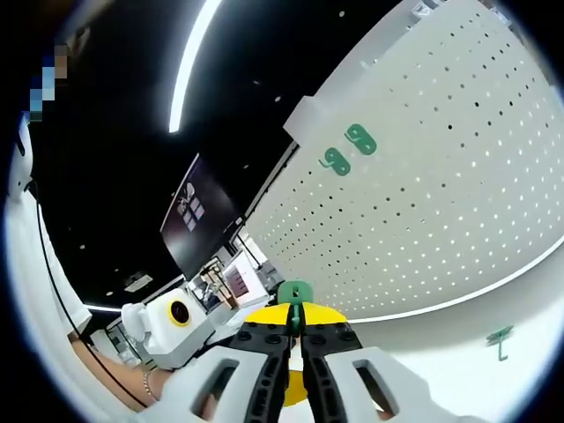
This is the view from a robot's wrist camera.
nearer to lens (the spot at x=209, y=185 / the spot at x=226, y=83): The spot at x=209, y=185.
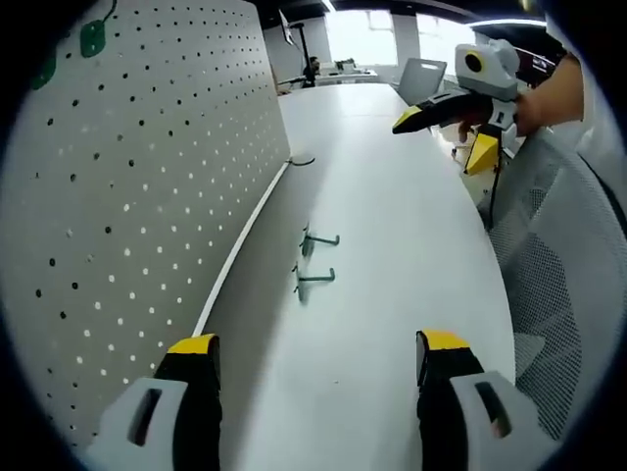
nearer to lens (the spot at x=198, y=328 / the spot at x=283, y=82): The spot at x=198, y=328.
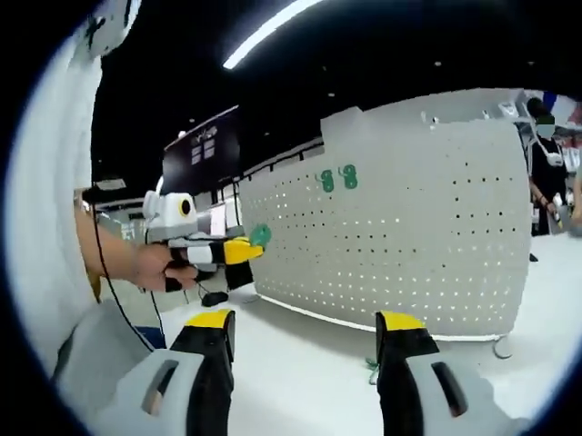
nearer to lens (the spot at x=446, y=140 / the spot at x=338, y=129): The spot at x=446, y=140.
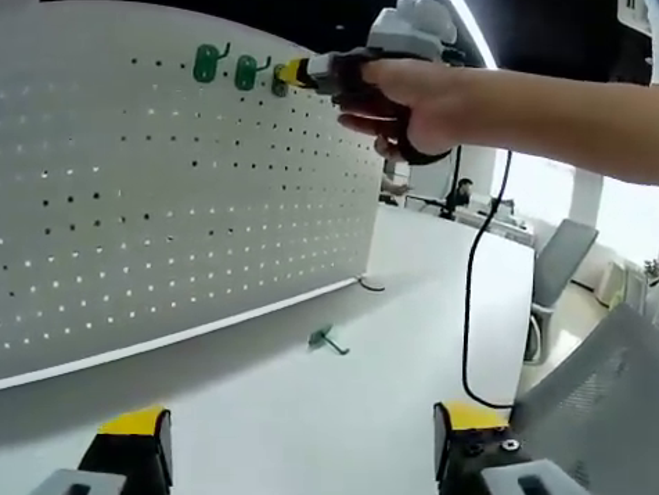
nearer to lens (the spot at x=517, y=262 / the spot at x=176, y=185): The spot at x=176, y=185.
